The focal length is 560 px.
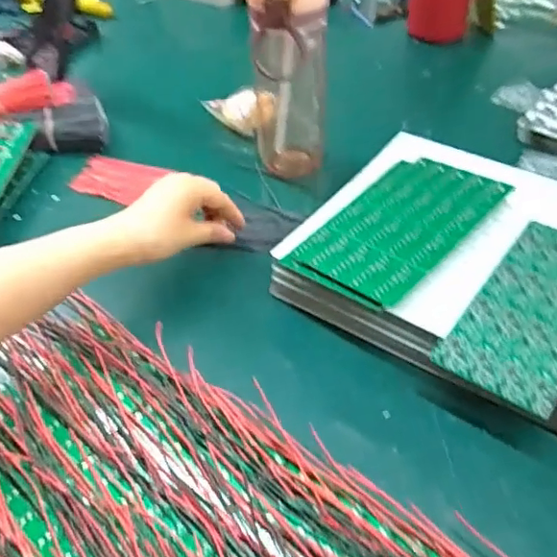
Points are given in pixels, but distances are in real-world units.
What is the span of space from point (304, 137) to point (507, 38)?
0.401 meters

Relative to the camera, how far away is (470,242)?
0.478m

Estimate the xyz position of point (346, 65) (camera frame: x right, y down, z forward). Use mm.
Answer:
(102, -320, 847)

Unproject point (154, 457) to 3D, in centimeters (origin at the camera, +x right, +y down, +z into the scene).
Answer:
(-8.5, 12.2, 38.3)

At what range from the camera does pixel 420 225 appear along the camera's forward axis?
0.473 metres

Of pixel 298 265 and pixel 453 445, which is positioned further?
pixel 298 265

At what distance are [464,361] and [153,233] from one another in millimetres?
251

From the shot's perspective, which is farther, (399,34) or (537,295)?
(399,34)

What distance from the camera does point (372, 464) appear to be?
0.377m

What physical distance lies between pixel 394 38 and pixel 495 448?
0.659m

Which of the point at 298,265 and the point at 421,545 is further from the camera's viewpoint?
the point at 298,265

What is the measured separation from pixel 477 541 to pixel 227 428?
0.172m

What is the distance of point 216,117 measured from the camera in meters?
0.701

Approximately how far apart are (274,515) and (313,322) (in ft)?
0.542

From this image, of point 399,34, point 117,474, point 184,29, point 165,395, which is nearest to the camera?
point 117,474

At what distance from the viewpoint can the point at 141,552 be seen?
0.339 metres

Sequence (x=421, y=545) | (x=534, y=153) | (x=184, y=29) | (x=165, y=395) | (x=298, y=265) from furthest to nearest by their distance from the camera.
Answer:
(x=184, y=29)
(x=534, y=153)
(x=298, y=265)
(x=165, y=395)
(x=421, y=545)

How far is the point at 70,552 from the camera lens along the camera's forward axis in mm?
339

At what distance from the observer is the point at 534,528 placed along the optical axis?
1.110 feet

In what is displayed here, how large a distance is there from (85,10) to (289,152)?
0.562 m

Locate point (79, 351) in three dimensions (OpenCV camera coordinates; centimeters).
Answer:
(-15.7, 5.7, 44.4)

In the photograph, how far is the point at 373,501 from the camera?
0.350m

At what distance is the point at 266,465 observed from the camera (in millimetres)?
373
